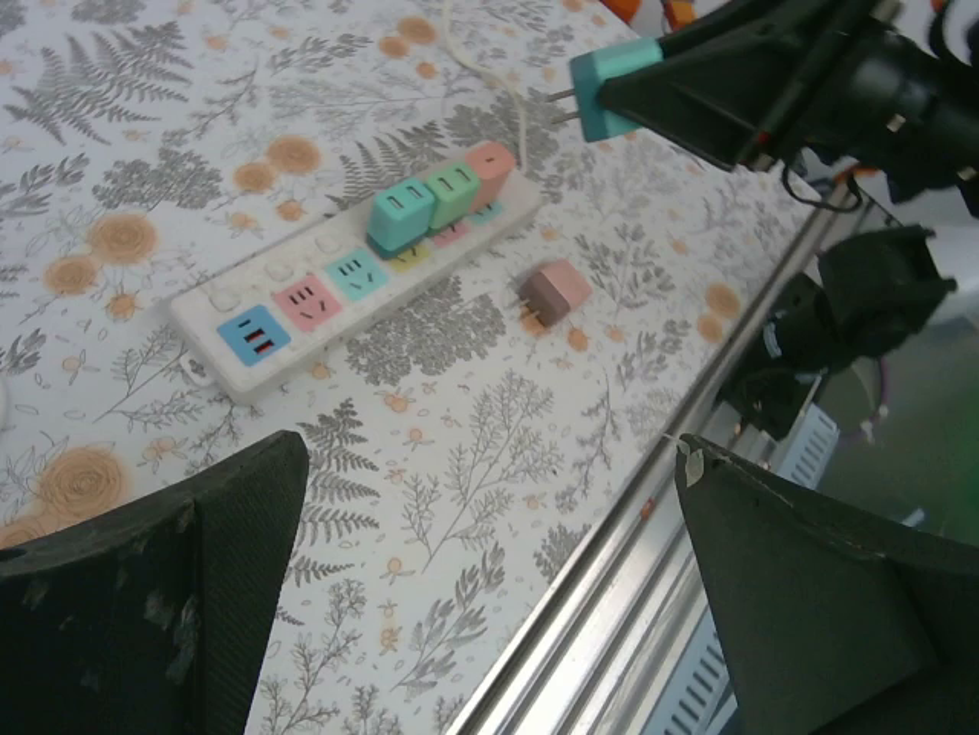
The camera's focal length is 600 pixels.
Input: Starting at the loose pink plug at pixel (x=551, y=293) in the picture, which horizontal direction leads toward the white power strip, right or left?
A) right
B) left
Output: B) left
Input: From the camera's view, does putting your hand on the right side of the teal plug at pixel (x=594, y=78) and pushing move the teal plug at pixel (x=594, y=78) toward the white power strip?
A) no
B) yes
Output: B) yes
Input: If the gripper needs to retreat from the teal plug at pixel (x=594, y=78), does it go right or left from the camera's viewpoint?
A) left
B) right
Output: A) left
Input: A hand sweeping in sideways from the left side of the frame would come level with which one first, the loose pink plug at pixel (x=551, y=293) or the teal block at pixel (x=401, y=215)?
A) the loose pink plug
B) the teal block
Output: B) the teal block
